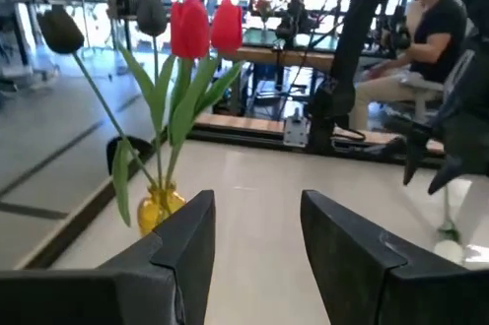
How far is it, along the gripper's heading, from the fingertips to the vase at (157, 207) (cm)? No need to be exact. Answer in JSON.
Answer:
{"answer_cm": 24}
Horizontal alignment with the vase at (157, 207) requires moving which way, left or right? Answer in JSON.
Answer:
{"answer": "left"}
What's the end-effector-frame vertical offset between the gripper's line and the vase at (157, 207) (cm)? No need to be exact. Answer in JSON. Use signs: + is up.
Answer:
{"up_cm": -14}
